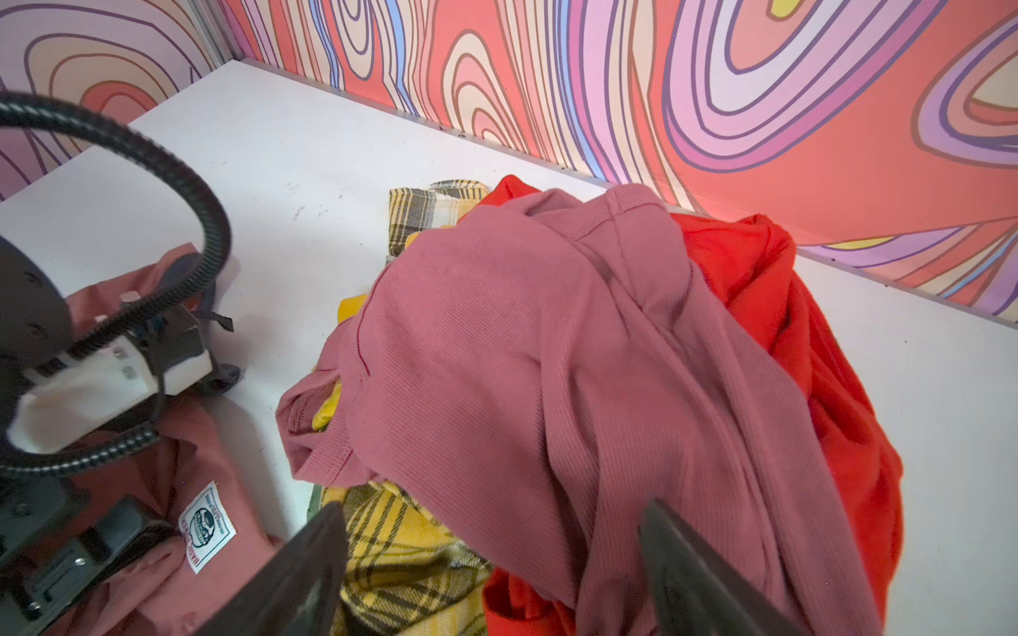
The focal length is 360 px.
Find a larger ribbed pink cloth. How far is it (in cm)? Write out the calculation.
Pixel: (560, 387)
Endpoints: (540, 590), (707, 287)
Size in the image = √((707 − 540)² + (590 − 287)²) = 346 px
Physical size ≈ 13.6 cm
Distance from the camera = focal length × physical size / size in the image = 360 × 13.6 / 346 = 14.2 cm
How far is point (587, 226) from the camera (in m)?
0.199
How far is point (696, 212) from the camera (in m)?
0.462
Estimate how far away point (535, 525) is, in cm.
14.3
